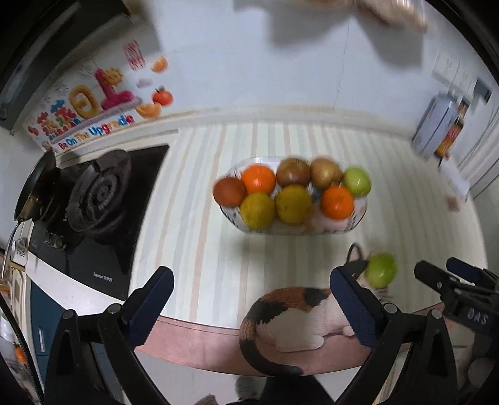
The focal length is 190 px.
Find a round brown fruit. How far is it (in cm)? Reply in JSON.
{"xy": [229, 190], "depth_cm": 30.2}
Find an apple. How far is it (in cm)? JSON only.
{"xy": [356, 179], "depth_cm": 29.5}
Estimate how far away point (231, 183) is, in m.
0.305
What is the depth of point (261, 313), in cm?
27.6
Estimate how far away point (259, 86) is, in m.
0.381
